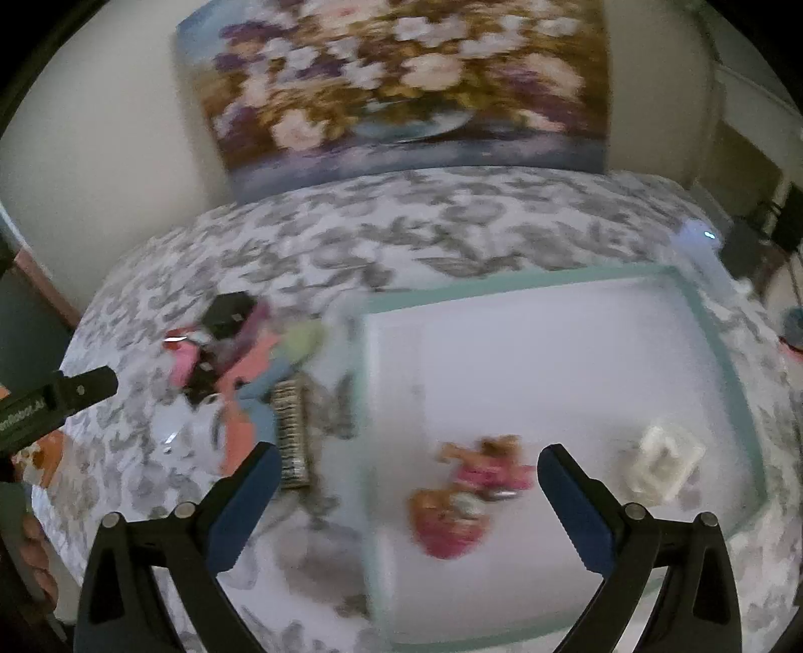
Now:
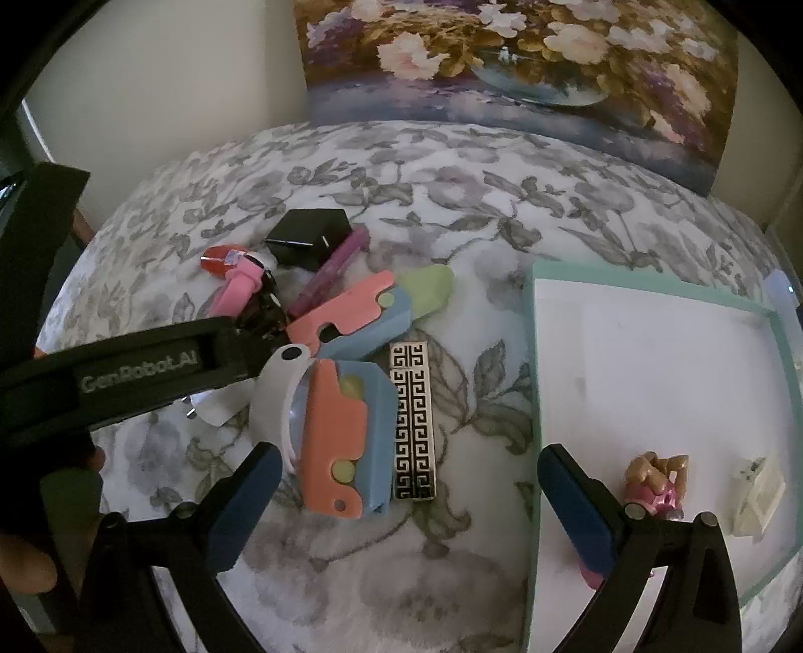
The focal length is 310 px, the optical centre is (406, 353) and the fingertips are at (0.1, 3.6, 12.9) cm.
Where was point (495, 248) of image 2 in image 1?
[355, 294]
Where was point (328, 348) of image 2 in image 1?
[240, 393]
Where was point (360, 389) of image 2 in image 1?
[250, 416]
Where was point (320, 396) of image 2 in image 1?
[229, 425]
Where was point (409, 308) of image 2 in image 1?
[288, 356]
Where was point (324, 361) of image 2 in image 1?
[231, 403]
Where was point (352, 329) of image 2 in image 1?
[251, 378]
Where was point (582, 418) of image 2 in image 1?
[418, 416]
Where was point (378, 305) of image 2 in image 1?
[268, 358]
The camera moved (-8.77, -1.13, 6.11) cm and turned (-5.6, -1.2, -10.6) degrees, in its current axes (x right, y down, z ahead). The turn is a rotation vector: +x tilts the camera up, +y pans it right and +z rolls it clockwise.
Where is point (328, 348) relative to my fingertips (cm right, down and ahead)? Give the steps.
Match in image 1: (240, 393)
Lens distortion: too large to triangulate
Estimated depth ~ 15.9 cm
Right of the camera = (x - centre x) * depth / focal length = (328 - 406) * 15.9 / 310 = -4.0 cm
Down from the camera = (y - centre y) * depth / focal length = (348 - 353) * 15.9 / 310 = -0.3 cm
From the fingertips = (right, down, depth) - fingertips = (-4.0, -0.3, 15.9) - (0.1, 3.6, 12.9) = (-4.1, -3.9, 3.0) cm
Is that point where the fingertips would close? no
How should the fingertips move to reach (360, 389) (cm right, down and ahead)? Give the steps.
Match in image 1: (250, 416)
Lens distortion: too large to triangulate
Estimated depth ~ 13.3 cm
Right of the camera = (x - centre x) * depth / focal length = (360 - 406) * 13.3 / 310 = -2.0 cm
Down from the camera = (y - centre y) * depth / focal length = (389 - 353) * 13.3 / 310 = 1.5 cm
From the fingertips = (right, down, depth) - fingertips = (-2.0, 1.5, 13.3) - (0.1, 3.6, 12.9) = (-2.1, -2.1, 0.4) cm
Is that point where the fingertips would close? no
